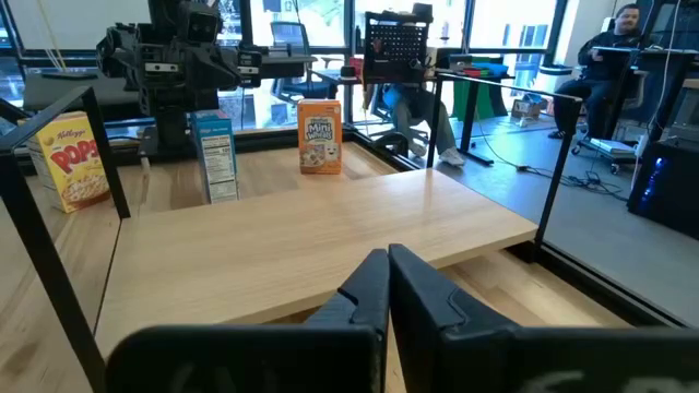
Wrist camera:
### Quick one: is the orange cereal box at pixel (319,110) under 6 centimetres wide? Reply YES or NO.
NO.

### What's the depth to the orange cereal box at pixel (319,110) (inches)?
23.0 inches.

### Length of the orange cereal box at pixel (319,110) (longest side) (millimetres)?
123 millimetres.

